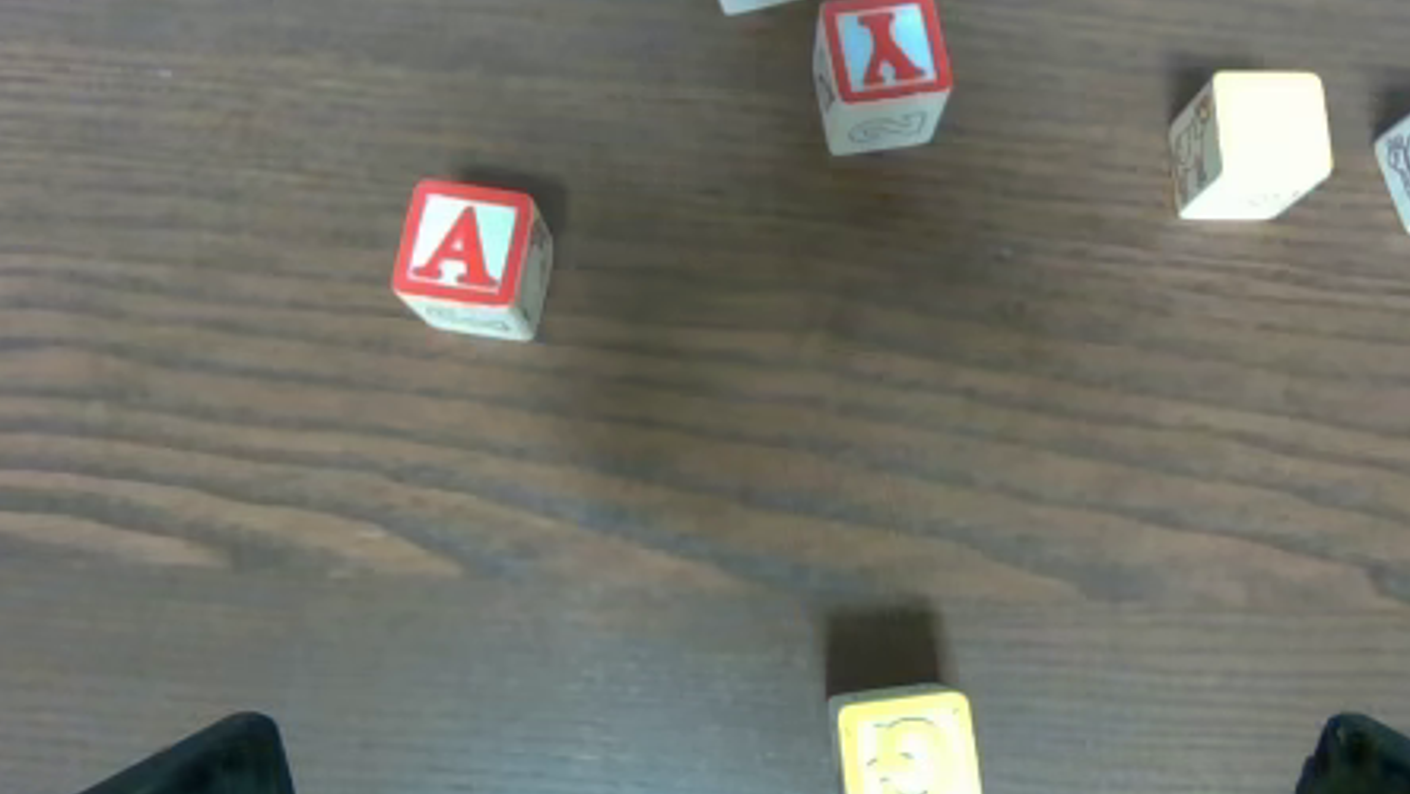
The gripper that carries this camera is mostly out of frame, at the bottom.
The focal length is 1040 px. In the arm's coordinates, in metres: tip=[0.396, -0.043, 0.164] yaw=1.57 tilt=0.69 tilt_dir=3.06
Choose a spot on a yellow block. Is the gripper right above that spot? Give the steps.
Yellow block: at (906, 770)
Spot straight below the gripper: (737, 697)
Gap right in the image ≈ 0.037 m
Gap up in the image ≈ -0.014 m
Image right, in the arm's axes = (cos(yaw), sin(yaw)) = (cos(1.57), sin(1.57)) = (0.001, 1.000)
Image up, in the arm's axes = (-sin(yaw), cos(yaw)) = (-1.000, 0.001)
Move = gap right * image right + gap up * image up = 0.037 * (0.001, 1.000) + (-0.014) * (-1.000, 0.001) = (0.014, 0.037) m
New position = tip + move = (0.396, -0.043) + (0.014, 0.037) = (0.410, -0.006) m
Length of the move = sqrt(0.014^2 + 0.037^2) = 0.040 m
Lined up (within 0.02 m)? 0.040 >= 0.02, so no
